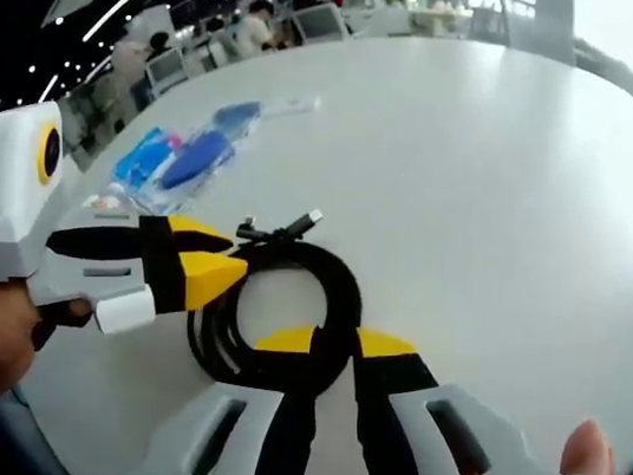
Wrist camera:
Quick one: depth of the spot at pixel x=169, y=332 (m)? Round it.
0.16 metres
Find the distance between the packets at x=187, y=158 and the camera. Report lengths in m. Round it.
0.29 metres
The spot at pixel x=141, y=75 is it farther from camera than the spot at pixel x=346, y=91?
yes
